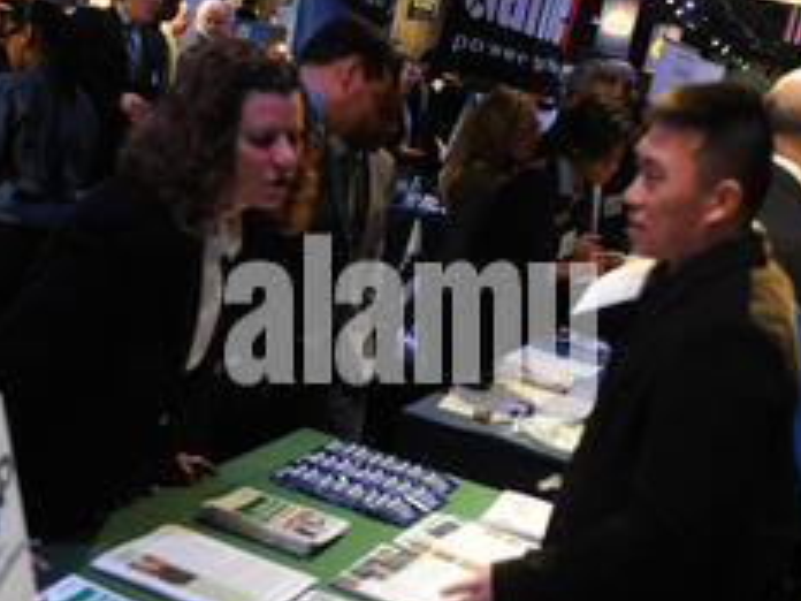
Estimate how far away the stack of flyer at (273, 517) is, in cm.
224.6
